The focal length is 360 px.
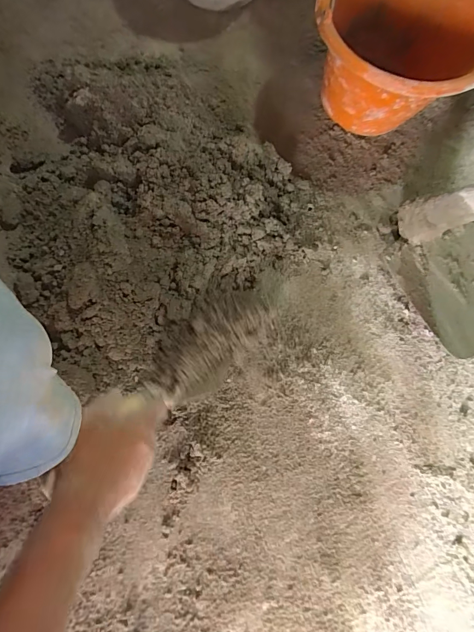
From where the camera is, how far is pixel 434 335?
0.545m

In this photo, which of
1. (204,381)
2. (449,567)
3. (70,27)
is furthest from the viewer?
(70,27)

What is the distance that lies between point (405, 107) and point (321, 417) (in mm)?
462

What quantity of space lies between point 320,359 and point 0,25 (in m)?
0.795

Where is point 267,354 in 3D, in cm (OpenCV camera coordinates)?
(3.8, 4.7, 51.0)

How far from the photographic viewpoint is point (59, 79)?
532mm

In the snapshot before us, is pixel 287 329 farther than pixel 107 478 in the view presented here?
Yes

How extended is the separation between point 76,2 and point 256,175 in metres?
0.518

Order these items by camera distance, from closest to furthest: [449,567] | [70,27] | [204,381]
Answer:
[204,381], [449,567], [70,27]

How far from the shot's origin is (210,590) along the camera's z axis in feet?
1.520

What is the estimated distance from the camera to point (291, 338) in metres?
0.522

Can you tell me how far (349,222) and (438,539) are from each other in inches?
16.80

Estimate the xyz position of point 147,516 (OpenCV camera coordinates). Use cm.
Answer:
(-11.2, 23.7, 46.6)

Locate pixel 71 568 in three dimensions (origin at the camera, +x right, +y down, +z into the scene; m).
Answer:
(-0.120, 0.177, 0.275)

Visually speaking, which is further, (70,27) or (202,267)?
(70,27)

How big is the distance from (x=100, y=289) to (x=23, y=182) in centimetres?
24.8

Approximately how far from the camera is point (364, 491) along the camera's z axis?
50.1 cm

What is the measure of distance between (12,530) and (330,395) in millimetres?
429

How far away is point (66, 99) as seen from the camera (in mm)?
509

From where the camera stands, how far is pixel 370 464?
507mm

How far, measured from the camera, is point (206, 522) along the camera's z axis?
1.557 feet

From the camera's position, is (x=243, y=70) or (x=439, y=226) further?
(x=243, y=70)

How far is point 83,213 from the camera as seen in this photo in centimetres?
46.8
